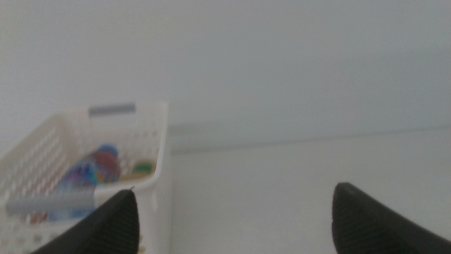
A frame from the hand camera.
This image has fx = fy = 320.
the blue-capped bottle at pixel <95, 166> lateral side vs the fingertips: Left
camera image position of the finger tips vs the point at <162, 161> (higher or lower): Lower
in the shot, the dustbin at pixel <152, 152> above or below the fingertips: Above
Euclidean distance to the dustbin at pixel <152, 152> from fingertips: 0.444 m
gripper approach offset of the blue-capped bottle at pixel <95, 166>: 0.270 m
